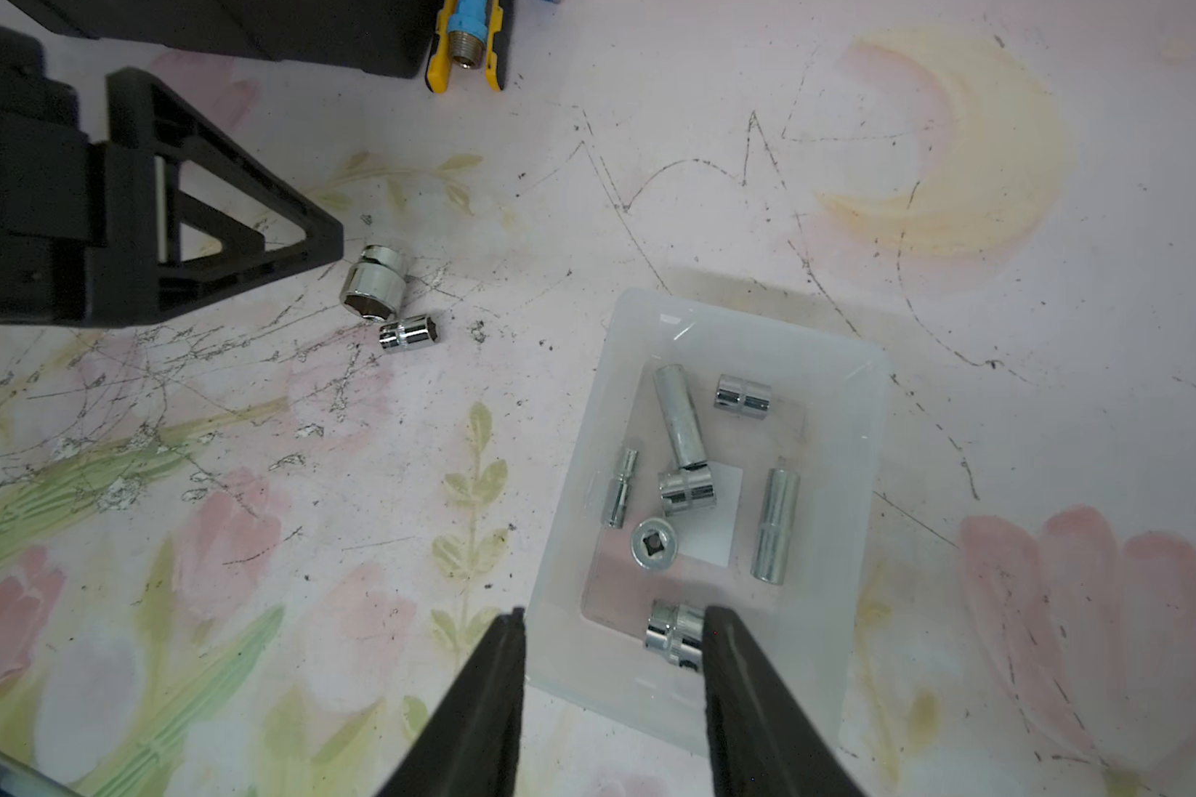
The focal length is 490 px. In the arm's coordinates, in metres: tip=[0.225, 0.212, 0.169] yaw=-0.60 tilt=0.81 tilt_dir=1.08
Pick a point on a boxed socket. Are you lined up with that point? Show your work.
Boxed socket: at (672, 630)
Where the gripper would land if lowered straight down: (643, 582)
Offset right in the image ≈ 0.014 m
Offset up in the image ≈ -0.020 m
Image right, in the arm's axes = (cos(yaw), sin(yaw)) = (cos(-0.60), sin(-0.60)) = (0.825, -0.565)
Image up, in the arm's axes = (-sin(yaw), cos(yaw)) = (0.565, 0.825)
Move = offset right × image right + offset up × image up = 0.014 × (0.825, -0.565) + (-0.020) × (0.565, 0.825) = (0.000, -0.024) m
Target = tip + move = (0.225, 0.212) + (0.000, -0.024) = (0.225, 0.188) m
Length of the move = √(0.000² + (-0.024)²) = 0.024 m
Lined up (within 0.02 m)? 0.024 ≥ 0.02, so no
